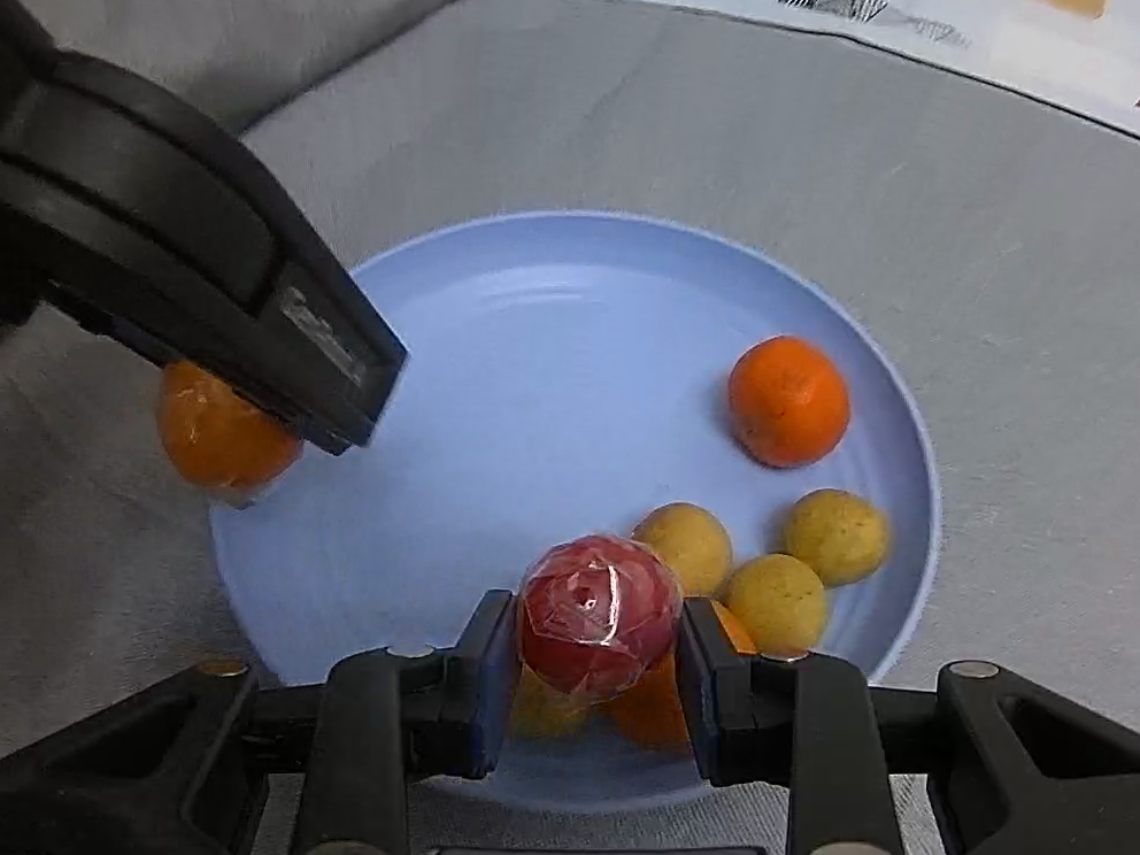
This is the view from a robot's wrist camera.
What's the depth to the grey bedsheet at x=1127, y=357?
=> Maybe 291 millimetres.
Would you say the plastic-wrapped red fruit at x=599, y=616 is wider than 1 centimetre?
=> yes
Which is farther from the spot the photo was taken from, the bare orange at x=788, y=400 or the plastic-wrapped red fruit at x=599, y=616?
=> That would be the bare orange.
